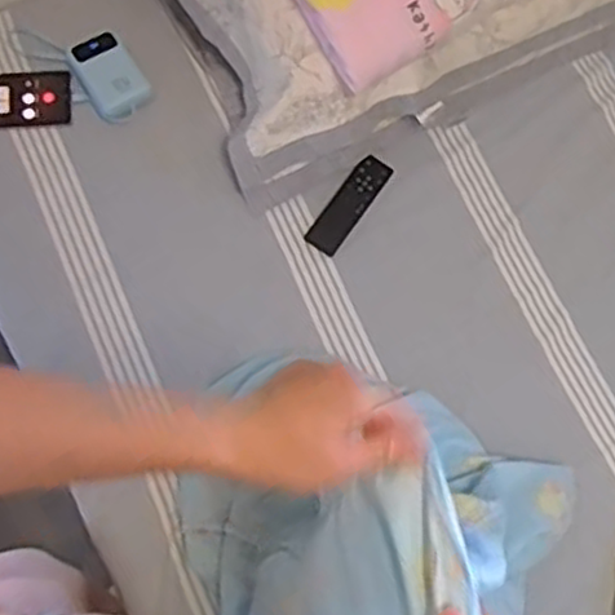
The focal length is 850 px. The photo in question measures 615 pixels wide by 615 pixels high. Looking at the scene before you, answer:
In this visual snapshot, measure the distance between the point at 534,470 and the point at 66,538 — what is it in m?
0.658

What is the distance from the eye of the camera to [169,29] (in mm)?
1098

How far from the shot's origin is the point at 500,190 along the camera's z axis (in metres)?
1.048

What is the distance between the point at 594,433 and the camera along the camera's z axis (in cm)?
97.5

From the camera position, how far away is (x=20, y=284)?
0.988 metres

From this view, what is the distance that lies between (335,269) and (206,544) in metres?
0.335

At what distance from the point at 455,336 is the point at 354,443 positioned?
57.2cm

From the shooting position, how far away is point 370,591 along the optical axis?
50.5 centimetres

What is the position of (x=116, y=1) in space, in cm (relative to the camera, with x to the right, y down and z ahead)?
(-24.4, -39.2, 106.6)

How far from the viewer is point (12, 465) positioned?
439mm

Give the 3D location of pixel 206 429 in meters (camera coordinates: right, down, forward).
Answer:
(-0.053, 0.062, 0.462)

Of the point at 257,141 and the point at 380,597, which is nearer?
the point at 380,597

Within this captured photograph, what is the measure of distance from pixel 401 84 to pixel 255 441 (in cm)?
59.1

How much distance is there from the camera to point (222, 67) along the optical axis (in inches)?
40.01

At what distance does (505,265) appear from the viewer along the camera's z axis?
3.322 ft

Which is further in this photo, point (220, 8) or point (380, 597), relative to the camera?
point (220, 8)

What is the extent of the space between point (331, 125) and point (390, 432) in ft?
1.752

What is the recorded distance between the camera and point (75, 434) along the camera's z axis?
44.6 cm

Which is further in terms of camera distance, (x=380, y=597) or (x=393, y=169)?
(x=393, y=169)

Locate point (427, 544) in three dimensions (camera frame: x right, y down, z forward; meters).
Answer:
(0.065, 0.125, 0.472)
